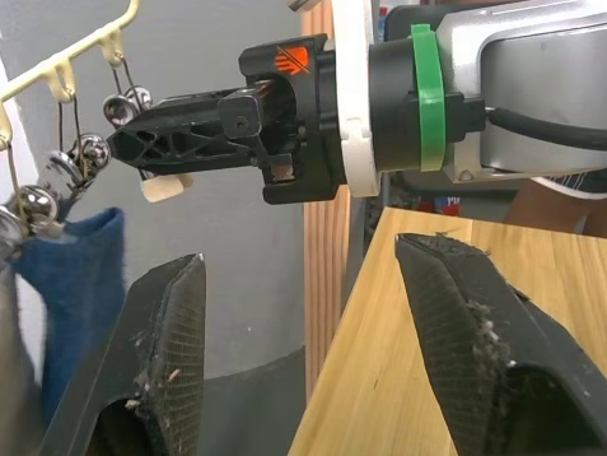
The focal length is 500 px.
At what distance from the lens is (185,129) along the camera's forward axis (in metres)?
0.174

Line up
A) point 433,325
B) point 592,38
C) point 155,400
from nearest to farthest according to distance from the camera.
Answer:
point 155,400 → point 433,325 → point 592,38

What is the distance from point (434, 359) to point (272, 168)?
0.100 metres

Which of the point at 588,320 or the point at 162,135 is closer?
the point at 162,135

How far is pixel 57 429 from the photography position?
0.200 feet

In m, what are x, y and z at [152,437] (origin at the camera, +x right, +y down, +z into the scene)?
(-0.020, 0.027, 0.064)

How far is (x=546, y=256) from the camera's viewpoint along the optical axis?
51.9 cm

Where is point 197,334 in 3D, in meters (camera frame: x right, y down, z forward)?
(-0.019, 0.019, 0.089)

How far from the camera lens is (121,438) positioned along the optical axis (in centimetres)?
6.3

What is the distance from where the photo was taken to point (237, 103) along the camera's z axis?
153mm

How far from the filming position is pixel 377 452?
31.4 cm

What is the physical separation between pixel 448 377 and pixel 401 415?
281mm

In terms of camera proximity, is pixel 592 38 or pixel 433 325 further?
pixel 592 38

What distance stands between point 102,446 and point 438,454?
11.83 inches

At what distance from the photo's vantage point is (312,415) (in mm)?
336

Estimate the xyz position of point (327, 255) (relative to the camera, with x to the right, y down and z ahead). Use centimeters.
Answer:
(2.2, 2.5, 47.7)

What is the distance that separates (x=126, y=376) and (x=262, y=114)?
10.7cm

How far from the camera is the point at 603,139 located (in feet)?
0.475

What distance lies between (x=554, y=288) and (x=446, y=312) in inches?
17.77

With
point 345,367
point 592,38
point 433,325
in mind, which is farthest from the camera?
point 345,367

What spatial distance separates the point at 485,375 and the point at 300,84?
118 mm

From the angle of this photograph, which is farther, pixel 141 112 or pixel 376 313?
pixel 376 313

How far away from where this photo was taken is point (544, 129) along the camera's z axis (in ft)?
0.489
